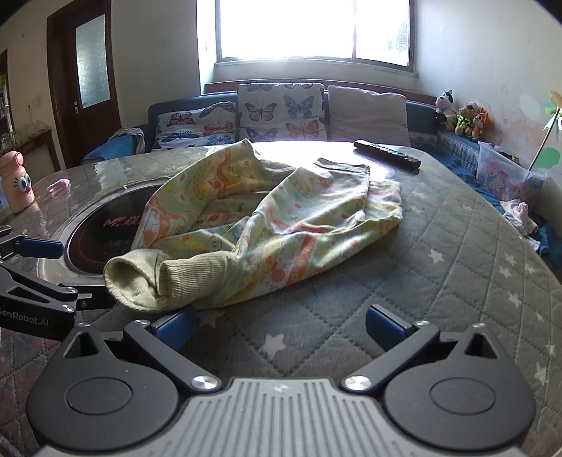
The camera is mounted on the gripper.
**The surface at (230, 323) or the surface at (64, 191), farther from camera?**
surface at (64, 191)

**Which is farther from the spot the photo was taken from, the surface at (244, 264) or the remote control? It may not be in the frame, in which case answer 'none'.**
remote control

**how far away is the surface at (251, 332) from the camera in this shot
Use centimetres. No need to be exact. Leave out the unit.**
19

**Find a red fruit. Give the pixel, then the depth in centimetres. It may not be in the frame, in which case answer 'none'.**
none

